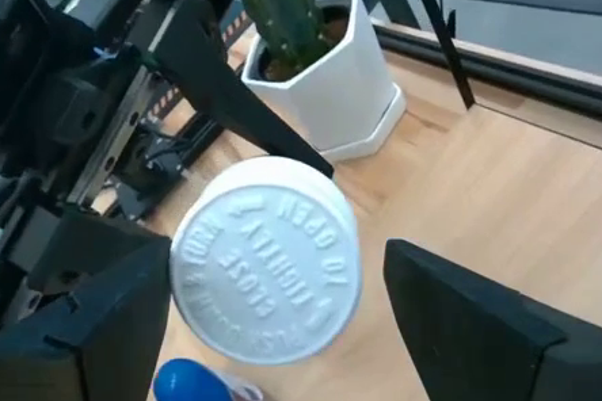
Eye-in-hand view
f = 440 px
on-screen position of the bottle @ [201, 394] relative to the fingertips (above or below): below
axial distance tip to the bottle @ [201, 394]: 135 millimetres
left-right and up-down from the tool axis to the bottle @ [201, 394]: 39 millimetres to the left, then 187 millimetres down
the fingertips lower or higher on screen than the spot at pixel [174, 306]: higher
